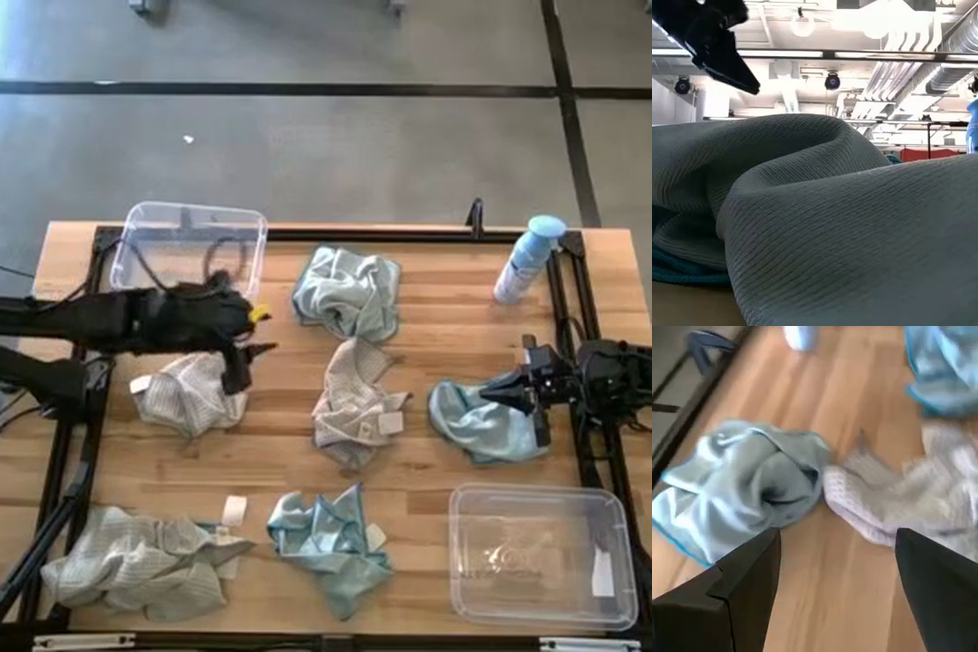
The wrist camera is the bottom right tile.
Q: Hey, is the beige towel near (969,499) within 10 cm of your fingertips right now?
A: Nope.
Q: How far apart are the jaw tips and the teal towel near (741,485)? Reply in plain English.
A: Measured at the fingertips, my distance to the teal towel near (741,485) is 188 mm.
